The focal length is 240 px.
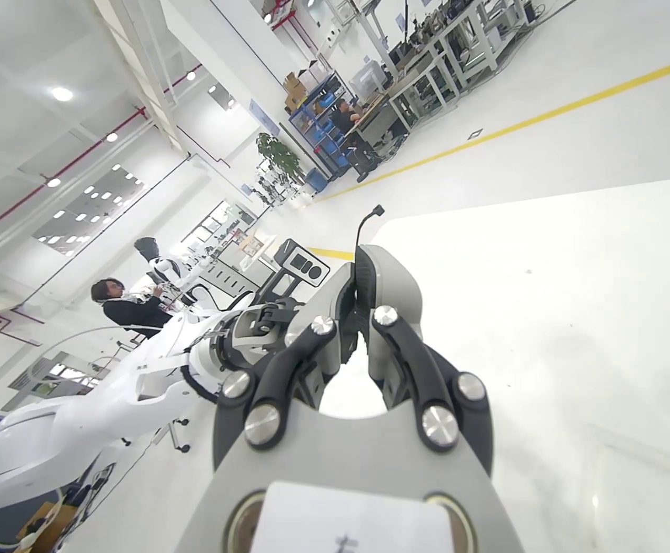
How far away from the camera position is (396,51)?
331.0cm

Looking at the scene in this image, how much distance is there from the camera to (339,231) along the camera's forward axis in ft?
10.161

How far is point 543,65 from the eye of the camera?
194.6 cm

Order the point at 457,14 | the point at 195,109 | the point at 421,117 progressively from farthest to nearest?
the point at 195,109 → the point at 421,117 → the point at 457,14

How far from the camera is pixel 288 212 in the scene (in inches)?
228.62

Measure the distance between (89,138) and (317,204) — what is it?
5.218 meters

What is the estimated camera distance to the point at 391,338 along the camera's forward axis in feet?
0.264

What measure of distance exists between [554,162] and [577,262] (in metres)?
1.550

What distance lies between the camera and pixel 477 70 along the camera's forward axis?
2.679m

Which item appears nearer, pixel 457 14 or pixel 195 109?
pixel 457 14

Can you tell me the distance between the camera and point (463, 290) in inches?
16.64

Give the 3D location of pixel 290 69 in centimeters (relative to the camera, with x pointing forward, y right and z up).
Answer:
(386.3, -76.3, 358.9)

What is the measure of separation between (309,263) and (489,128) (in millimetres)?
2643

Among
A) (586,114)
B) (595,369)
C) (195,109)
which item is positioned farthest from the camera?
(195,109)

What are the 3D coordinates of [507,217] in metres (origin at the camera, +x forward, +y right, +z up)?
(0.443, 0.356, 0.122)

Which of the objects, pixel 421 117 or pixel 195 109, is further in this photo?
pixel 195 109

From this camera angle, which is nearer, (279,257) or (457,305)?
(279,257)

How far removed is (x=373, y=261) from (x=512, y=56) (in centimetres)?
426.1

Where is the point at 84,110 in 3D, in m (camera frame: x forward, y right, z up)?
(4.834, -4.936, 3.325)

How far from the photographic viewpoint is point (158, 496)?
2151 millimetres

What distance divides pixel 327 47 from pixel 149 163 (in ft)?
16.378

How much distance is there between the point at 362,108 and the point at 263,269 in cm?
310.2

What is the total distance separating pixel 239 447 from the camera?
0.060 meters
